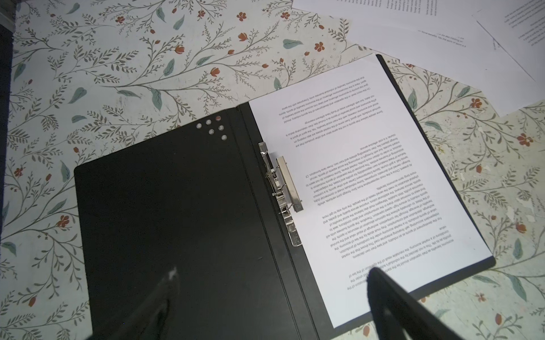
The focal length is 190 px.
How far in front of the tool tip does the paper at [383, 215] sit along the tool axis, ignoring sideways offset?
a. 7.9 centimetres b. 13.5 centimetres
b.
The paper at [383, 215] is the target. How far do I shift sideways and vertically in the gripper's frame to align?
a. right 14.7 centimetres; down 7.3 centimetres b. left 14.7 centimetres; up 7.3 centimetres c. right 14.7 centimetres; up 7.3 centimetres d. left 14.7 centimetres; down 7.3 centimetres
a.
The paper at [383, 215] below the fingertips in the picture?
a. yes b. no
b.
